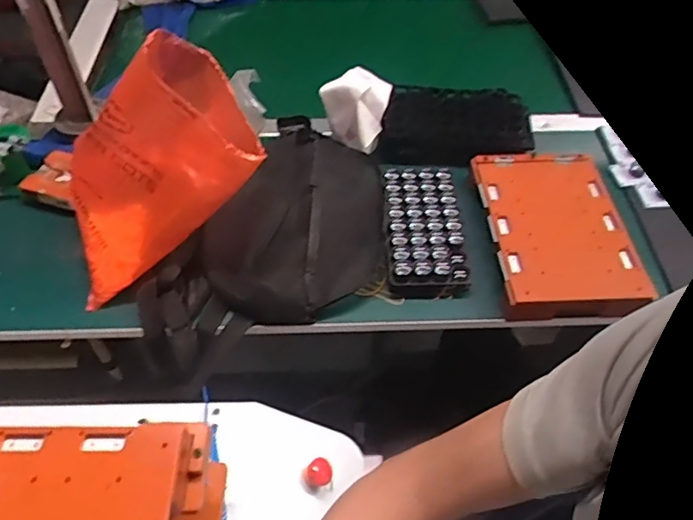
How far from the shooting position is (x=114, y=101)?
63.0cm

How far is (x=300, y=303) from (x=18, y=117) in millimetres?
951

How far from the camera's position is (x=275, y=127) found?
0.89m

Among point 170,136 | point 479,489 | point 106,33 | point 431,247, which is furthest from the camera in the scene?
point 106,33

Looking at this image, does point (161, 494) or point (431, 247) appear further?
point (431, 247)

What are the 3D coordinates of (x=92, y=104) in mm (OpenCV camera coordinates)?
(-367, -225, 838)

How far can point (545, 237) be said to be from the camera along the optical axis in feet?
2.33

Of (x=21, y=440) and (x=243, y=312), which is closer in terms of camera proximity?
(x=21, y=440)

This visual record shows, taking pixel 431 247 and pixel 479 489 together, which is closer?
pixel 479 489

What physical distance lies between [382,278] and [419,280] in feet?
0.17

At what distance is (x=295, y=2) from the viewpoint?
49.24 inches

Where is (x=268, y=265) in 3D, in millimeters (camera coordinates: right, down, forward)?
(-98, 7, 735)

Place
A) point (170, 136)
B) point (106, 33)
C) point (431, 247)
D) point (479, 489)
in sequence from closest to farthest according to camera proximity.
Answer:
point (479, 489) → point (170, 136) → point (431, 247) → point (106, 33)

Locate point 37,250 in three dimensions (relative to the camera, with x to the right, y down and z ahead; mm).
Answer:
(-389, -11, 731)

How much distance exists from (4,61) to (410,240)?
3.382 feet

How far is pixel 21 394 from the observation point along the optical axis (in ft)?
4.54

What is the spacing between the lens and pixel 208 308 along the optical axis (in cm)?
68.3

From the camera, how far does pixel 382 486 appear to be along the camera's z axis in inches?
16.75

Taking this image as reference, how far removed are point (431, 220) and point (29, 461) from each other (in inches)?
19.76

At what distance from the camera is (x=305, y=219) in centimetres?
75.7

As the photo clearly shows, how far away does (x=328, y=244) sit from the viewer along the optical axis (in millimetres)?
724

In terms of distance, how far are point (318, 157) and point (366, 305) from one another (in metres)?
0.24

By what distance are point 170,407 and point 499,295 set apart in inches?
15.67
